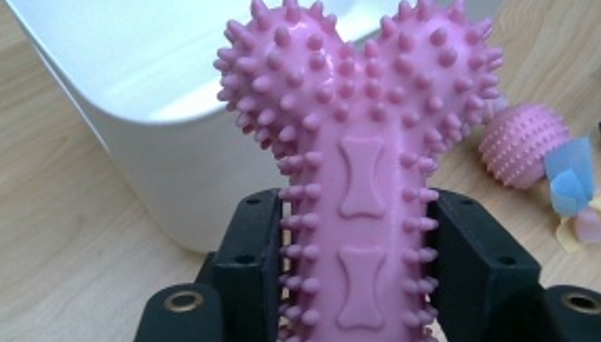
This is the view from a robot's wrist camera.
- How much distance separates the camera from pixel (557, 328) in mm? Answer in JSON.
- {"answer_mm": 59}
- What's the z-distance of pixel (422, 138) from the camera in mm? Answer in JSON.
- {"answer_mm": 79}
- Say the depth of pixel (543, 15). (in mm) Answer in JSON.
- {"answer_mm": 430}
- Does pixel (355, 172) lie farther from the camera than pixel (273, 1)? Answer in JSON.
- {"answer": false}
